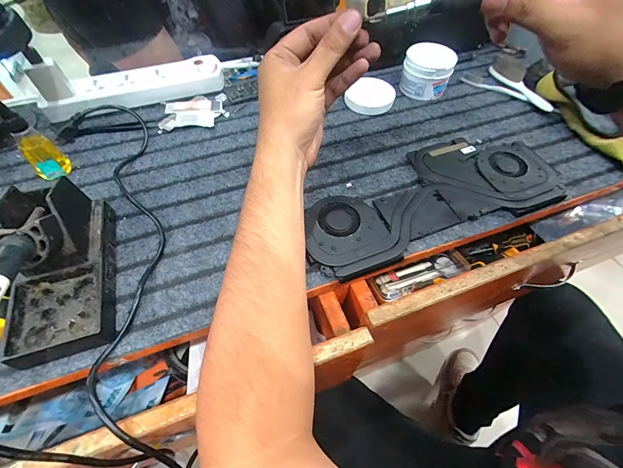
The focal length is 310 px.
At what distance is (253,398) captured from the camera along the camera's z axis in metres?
0.201

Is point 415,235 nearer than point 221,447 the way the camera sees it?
No

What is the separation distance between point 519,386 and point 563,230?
49.0 centimetres

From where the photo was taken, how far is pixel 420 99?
0.505m

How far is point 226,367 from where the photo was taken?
206 mm

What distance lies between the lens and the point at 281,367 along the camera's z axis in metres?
0.214

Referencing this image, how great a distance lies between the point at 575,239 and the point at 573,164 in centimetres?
13.2

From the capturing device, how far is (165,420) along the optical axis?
0.830 ft

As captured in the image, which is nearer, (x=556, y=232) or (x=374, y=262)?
(x=374, y=262)

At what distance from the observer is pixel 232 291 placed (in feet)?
0.753

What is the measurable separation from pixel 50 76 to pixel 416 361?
1090mm

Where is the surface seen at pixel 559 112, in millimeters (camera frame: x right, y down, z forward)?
(384, -188, 486)

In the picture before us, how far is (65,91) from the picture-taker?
0.434 m

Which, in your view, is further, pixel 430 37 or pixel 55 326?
pixel 430 37

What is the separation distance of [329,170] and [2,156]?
0.445 meters

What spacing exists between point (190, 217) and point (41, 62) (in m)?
0.297

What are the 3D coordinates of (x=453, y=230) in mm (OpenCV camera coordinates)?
(165, -4, 362)

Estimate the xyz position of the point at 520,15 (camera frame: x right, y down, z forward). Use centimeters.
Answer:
(15.8, -16.5, 23.7)

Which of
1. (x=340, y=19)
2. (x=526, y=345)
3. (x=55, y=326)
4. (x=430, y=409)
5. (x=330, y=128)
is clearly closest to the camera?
(x=340, y=19)

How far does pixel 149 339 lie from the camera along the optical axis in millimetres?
288

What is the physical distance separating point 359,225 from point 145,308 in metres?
0.238

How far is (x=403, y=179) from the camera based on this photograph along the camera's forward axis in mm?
408

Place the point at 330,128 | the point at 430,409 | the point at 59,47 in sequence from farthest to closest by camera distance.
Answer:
the point at 59,47 → the point at 430,409 → the point at 330,128
